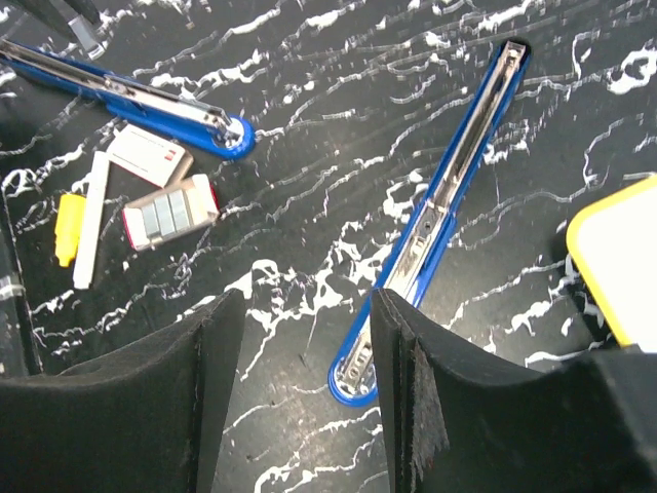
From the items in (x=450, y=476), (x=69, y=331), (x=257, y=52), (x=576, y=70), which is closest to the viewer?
(x=450, y=476)

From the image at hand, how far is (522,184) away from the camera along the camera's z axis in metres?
0.29

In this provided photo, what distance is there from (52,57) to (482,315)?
44.6 centimetres

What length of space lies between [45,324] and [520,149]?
409mm

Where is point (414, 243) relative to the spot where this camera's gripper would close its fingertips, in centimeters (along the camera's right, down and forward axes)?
(6.5, -2.1, 12.2)

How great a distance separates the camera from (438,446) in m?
0.07

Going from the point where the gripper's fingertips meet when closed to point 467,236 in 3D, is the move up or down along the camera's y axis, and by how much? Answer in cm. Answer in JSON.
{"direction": "up", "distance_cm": 2.7}

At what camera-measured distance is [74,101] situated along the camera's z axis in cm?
39.4

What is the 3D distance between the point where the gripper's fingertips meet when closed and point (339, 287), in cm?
15.1

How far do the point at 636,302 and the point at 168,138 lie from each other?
0.37 m

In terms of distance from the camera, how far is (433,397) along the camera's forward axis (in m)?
0.07

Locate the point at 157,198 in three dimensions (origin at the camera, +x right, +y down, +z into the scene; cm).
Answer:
(-14.4, -4.3, 33.7)

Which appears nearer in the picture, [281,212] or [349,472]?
[349,472]

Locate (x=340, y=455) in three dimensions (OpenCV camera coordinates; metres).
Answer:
(0.007, 0.139, 0.272)

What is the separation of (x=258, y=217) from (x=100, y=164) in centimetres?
16.0

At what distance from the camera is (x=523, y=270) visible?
279mm

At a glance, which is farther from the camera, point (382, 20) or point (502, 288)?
point (382, 20)

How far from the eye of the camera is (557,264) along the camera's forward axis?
0.903 ft

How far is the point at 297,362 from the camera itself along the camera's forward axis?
0.29 metres

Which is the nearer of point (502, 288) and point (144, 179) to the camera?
point (502, 288)

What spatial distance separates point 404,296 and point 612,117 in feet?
0.67

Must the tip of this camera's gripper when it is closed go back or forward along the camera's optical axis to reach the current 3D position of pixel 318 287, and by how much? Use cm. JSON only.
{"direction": "forward", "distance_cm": 15.3}

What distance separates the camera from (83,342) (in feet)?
1.07

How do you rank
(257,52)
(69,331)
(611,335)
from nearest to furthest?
(611,335) → (69,331) → (257,52)

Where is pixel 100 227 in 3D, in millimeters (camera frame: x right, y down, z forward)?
(-201, -20, 351)

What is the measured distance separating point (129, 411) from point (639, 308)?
0.26 m

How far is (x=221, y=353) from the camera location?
0.391 feet
